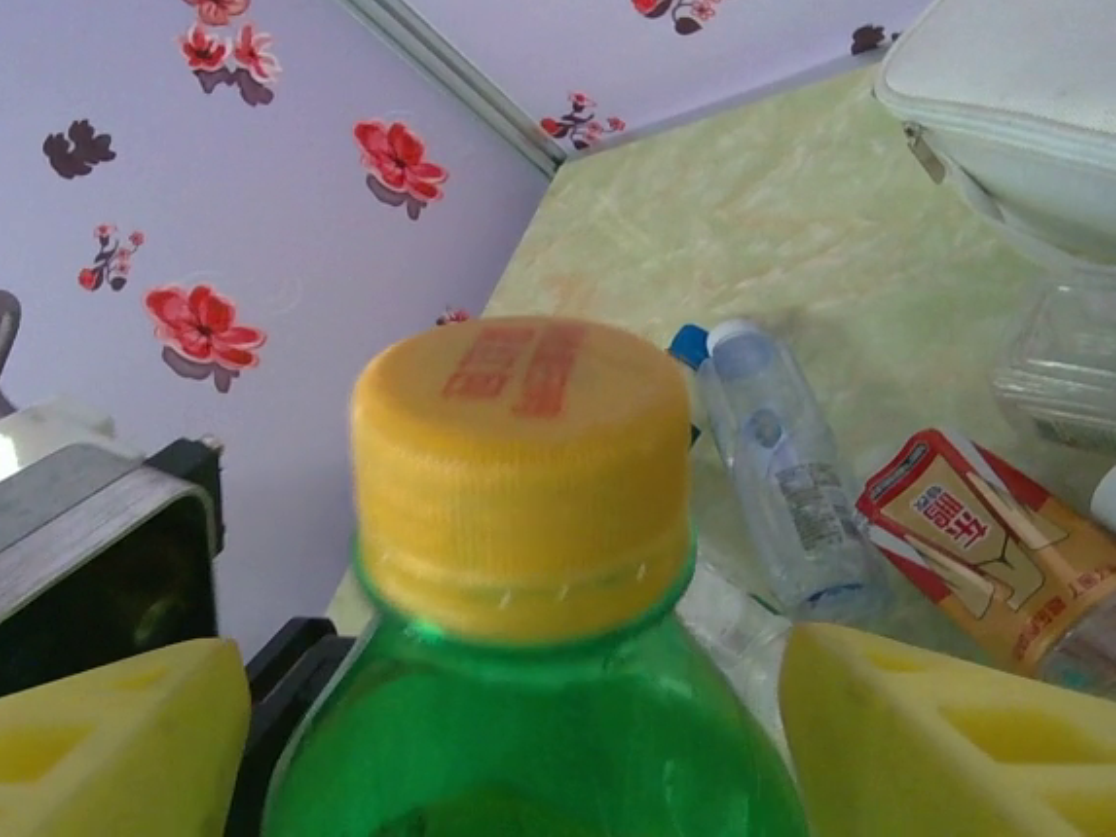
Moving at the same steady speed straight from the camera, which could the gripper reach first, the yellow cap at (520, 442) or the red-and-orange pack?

The yellow cap

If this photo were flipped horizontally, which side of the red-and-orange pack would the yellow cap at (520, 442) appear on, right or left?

Right

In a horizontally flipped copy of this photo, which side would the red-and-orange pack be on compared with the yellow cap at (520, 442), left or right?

Left

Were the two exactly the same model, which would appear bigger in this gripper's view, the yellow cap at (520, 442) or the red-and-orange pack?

The yellow cap

